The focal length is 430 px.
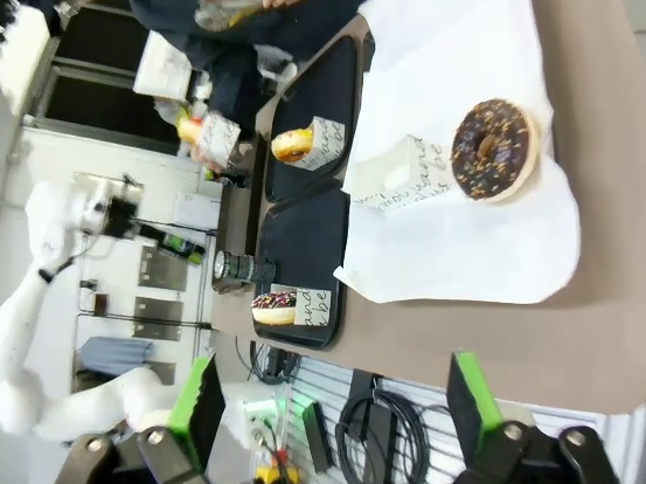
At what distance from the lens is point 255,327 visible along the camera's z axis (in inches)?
33.83

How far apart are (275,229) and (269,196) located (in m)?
0.088

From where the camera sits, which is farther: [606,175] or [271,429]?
[271,429]

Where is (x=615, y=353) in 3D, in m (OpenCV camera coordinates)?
(0.222, 0.083, 0.263)

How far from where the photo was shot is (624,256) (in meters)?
0.270

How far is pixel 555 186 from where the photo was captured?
30.9cm

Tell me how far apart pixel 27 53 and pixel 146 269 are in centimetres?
203.1

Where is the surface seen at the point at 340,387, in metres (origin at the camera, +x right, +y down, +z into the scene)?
(0.035, 0.283, 0.798)

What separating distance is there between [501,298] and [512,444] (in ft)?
0.882

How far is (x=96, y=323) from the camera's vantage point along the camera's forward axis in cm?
318.3

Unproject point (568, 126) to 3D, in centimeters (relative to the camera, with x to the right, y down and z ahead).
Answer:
(21.8, -10.3, 32.6)

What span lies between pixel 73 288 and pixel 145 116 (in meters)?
1.523

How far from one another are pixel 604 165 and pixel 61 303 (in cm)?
360.9

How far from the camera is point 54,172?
2.871m

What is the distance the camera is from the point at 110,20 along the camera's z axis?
289.2 cm

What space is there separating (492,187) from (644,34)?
0.303 m

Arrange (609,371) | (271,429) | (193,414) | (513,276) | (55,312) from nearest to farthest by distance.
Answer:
1. (193,414)
2. (609,371)
3. (513,276)
4. (271,429)
5. (55,312)

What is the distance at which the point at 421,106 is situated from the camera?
0.474m

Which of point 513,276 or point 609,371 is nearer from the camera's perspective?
point 609,371

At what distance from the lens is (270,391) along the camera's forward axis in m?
1.039

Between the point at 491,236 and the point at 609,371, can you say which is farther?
the point at 491,236

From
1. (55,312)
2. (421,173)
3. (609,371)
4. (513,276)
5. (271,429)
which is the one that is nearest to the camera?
(609,371)

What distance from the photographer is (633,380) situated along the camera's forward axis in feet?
0.797
